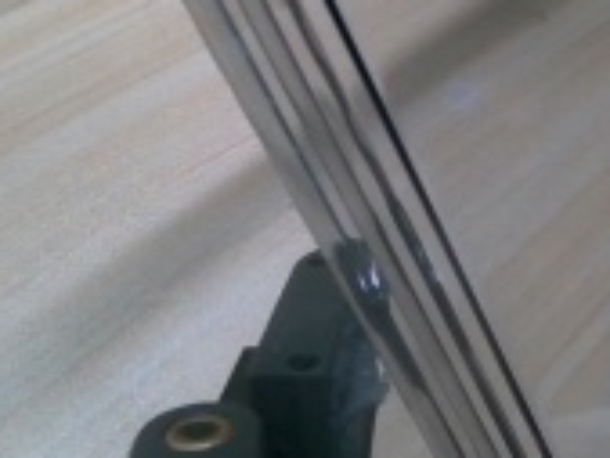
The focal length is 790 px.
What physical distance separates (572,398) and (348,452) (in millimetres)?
93

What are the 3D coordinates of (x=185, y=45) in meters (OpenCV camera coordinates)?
(-0.026, -0.042, 0.187)

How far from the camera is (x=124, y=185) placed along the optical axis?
0.166 m

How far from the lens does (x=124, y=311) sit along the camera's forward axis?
152 millimetres

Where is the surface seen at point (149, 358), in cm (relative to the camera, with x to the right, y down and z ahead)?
(-2.8, 2.4, 14.8)

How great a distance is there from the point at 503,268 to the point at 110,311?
0.266 ft

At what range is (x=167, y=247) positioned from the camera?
16.0 cm

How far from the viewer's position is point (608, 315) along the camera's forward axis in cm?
16.6

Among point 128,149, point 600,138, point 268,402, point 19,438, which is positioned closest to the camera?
point 268,402

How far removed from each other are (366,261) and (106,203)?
3.70 inches

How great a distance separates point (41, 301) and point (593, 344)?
0.111 metres

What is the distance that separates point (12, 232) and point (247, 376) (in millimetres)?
96

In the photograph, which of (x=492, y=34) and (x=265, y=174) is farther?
(x=492, y=34)

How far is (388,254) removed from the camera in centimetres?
8.1

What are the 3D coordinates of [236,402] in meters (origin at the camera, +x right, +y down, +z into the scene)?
(-0.006, 0.017, 0.076)

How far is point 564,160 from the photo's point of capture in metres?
0.186

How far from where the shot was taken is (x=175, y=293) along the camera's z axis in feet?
0.508

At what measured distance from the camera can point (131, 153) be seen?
0.170 metres

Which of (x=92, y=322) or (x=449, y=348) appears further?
(x=92, y=322)

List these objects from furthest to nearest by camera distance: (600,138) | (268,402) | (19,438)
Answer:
(600,138)
(19,438)
(268,402)

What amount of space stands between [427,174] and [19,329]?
89 mm

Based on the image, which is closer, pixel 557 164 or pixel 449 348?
pixel 449 348

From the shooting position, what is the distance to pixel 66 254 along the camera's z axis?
15.6cm
